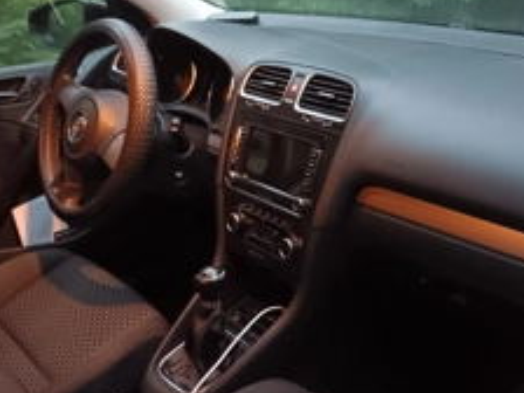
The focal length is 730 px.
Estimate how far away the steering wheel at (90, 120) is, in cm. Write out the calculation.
Edge pixels: (106, 17), (87, 224)
Real size ≈ 37.3 cm
Apparent size = √((106 − 87)² + (224 − 17)²) = 208 px
Distance = focal length × real size / apparent size = 730 × 37.3 / 208 = 130.9 cm
